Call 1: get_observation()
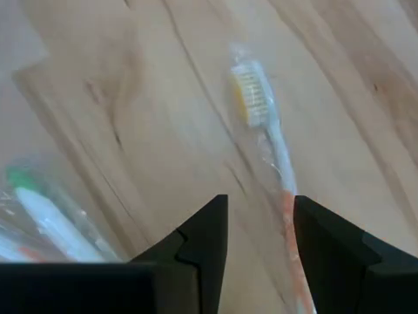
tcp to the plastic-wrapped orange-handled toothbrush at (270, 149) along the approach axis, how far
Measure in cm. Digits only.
4
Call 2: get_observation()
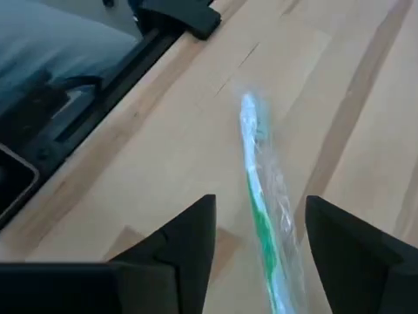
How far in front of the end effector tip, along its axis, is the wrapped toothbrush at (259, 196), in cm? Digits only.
5
